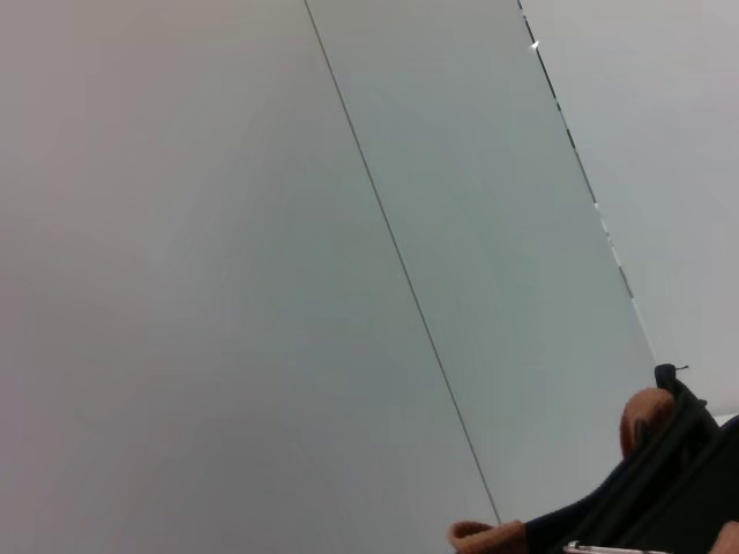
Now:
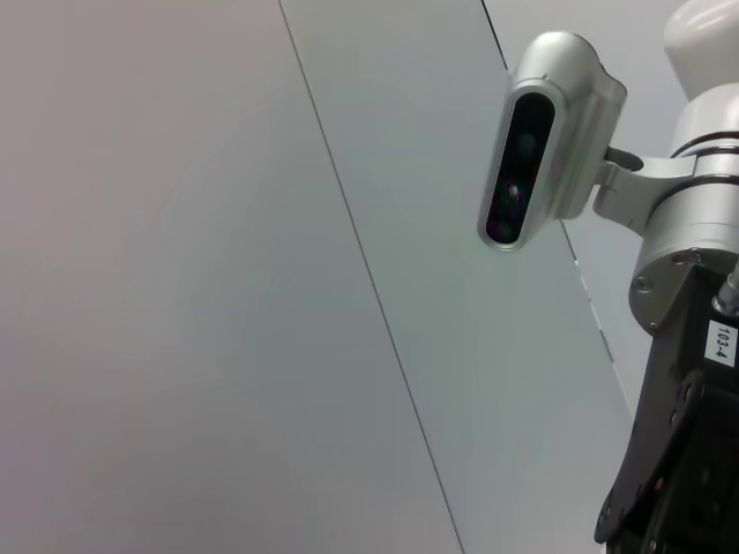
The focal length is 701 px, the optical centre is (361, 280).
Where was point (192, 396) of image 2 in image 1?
[217, 334]
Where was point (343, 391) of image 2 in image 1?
[362, 329]
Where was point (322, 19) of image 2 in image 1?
out of view
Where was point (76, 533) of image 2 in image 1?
[115, 461]
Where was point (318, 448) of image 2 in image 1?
[339, 382]
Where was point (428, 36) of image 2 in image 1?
out of view
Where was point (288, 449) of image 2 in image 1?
[311, 384]
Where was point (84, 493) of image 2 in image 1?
[120, 424]
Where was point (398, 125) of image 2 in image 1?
[409, 65]
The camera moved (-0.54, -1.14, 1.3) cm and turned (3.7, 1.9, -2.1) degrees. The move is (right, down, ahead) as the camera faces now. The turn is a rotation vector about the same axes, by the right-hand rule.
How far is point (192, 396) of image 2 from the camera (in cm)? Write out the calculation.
In image 1: (217, 334)
Lens distortion: small
With the camera's turn undone = (217, 334) rotated by (-3.7, -1.9, 2.1) degrees = (189, 375)
Parallax in y = 375 - 396 = -21 px
Pixels from centre = 375 - 280 = 95 px
Depth = (focal length * move down - pixels from centre * move ahead) / parallax = (701 * (-1.14) - 95 * 1.3) / (-21) = (-799.14 - 123.5) / (-21) = -922.64 / (-21) = 43.9 cm
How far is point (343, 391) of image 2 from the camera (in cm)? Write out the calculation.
In image 1: (362, 329)
Lens distortion: small
With the camera's turn undone = (362, 329) rotated by (-3.7, -1.9, 2.1) degrees = (336, 374)
Parallax in y = 374 - 391 = -17 px
Pixels from centre = 374 - 280 = 94 px
Depth = (focal length * move down - pixels from centre * move ahead) / parallax = (701 * (-1.14) - 94 * 1.3) / (-17) = (-799.14 - 122.2) / (-17) = -921.34 / (-17) = 54.2 cm
